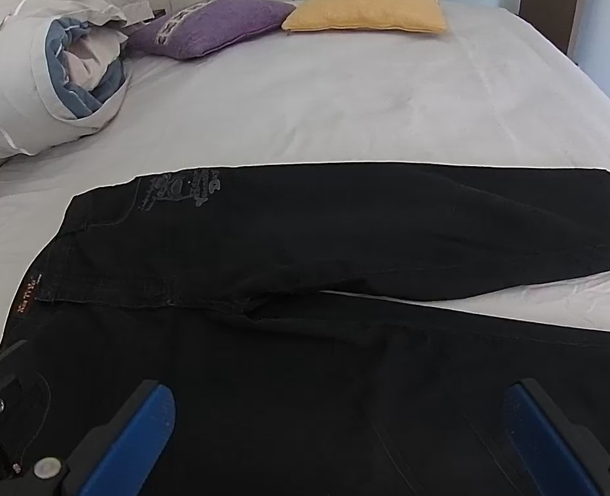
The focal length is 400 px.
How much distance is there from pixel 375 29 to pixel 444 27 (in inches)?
7.86

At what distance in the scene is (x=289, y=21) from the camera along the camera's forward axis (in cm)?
108.1

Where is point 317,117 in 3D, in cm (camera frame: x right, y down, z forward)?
(1.9, -23.1, 68.4)

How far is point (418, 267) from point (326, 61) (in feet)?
2.245

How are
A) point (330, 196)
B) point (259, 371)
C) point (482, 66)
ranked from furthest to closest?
point (482, 66)
point (330, 196)
point (259, 371)

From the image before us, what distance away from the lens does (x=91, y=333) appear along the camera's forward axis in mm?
377

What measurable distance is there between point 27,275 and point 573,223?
72.0cm

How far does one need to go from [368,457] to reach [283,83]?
0.744m

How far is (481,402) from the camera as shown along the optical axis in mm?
284

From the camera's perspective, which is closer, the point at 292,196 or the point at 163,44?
the point at 292,196

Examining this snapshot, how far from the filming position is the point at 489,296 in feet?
1.214

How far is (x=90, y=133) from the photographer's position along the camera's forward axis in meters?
0.757

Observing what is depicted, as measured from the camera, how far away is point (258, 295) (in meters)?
0.385

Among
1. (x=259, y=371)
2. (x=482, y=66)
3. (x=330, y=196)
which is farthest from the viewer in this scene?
(x=482, y=66)

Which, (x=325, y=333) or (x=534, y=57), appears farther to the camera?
(x=534, y=57)

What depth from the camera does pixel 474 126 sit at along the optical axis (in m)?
0.631

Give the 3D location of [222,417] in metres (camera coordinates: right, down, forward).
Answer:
(-0.070, 0.139, 0.308)

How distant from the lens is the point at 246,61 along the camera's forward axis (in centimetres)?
93.6

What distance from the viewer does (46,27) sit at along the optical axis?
1.716 feet

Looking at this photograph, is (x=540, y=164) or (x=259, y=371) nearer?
(x=259, y=371)

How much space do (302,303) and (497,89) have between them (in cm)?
67.1

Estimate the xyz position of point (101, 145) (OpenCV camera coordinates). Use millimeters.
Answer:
(-415, -209, 723)

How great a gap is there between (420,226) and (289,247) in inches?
5.55
